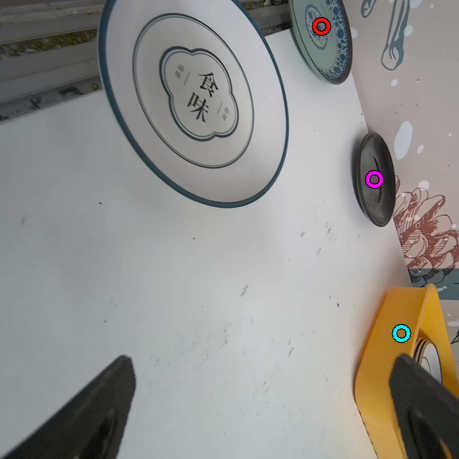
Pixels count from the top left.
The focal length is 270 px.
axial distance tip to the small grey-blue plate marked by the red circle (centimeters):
39
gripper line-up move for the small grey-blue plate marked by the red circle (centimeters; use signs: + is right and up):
(+9, +14)
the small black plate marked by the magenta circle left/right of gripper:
right
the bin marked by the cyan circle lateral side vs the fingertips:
right
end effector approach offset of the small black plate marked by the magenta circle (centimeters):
39
